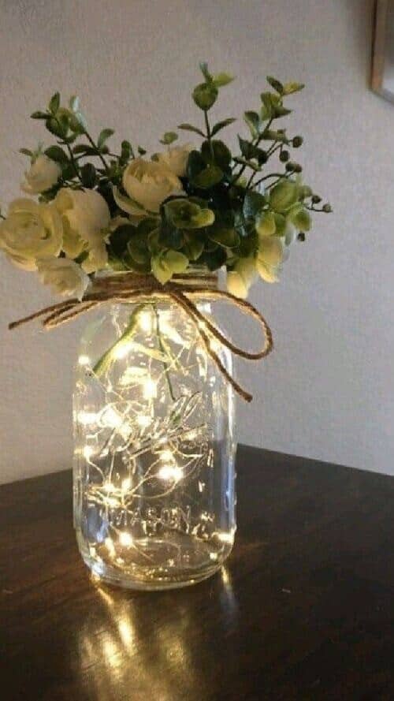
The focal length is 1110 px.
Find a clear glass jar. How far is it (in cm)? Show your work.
Pixel: (151, 449)
Edge pixels: (146, 298), (161, 587)
Apparent size = √((161 - 146)² + (587 - 298)²) = 289 px
True size ≈ 16.7 cm
Depth = focal length · true size / apparent size = 1110 · 16.7 / 289 = 64.1 cm
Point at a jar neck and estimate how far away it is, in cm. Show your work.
Pixel: (143, 280)
Edge pixels: (93, 281), (217, 277)
Apparent size = √((217 - 93)² + (281 - 277)²) = 124 px
True size ≈ 6.7 cm
Depth = focal length · true size / apparent size = 1110 · 6.7 / 124 = 60.0 cm
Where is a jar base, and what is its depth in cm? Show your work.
Pixel: (157, 568)
Edge pixels: (88, 567), (222, 564)
Apparent size = √((222 - 88)² + (567 - 564)²) = 134 px
True size ≈ 7.5 cm
Depth = focal length · true size / apparent size = 1110 · 7.5 / 134 = 62.1 cm
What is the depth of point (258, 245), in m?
0.592
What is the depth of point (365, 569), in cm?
63.2
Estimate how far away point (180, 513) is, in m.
0.646
